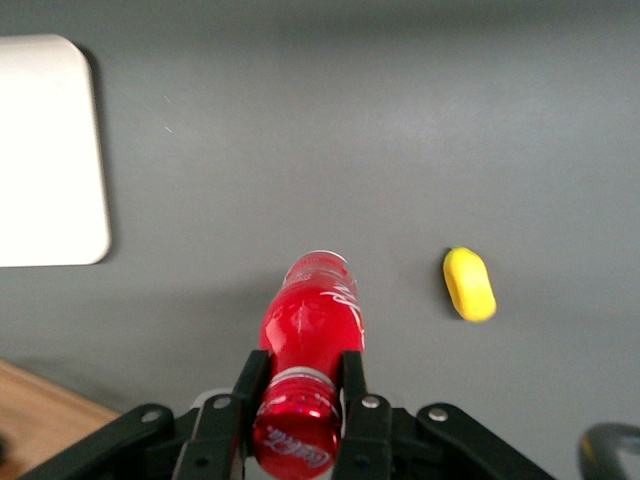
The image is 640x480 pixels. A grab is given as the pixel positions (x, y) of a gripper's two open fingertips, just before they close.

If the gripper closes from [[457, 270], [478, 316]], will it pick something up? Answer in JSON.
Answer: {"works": false, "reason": "finger_hits_object"}

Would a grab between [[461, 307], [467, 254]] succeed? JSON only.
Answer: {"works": false, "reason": "too_narrow"}

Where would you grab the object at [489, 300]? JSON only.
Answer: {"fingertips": [[438, 288], [490, 274]]}

